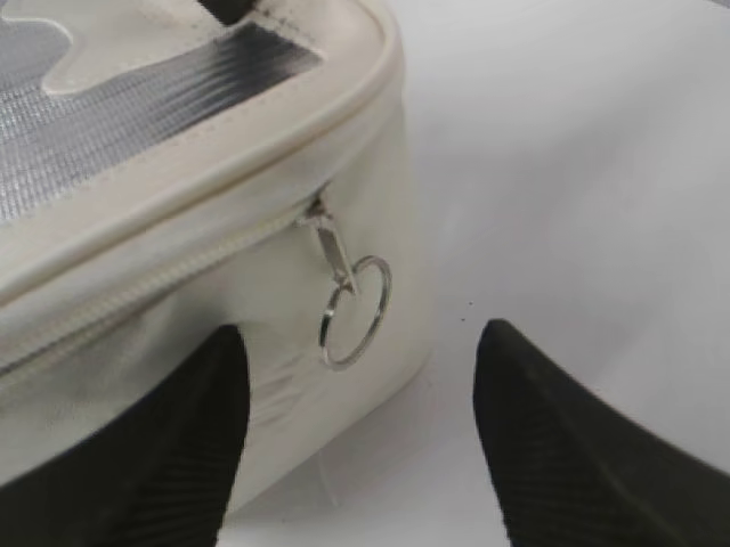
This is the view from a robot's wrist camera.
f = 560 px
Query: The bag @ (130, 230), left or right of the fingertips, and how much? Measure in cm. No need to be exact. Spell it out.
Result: Left four centimetres.
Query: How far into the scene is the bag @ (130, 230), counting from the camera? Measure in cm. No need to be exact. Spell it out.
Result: Nine centimetres.
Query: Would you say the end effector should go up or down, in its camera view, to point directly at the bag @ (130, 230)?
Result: Up.
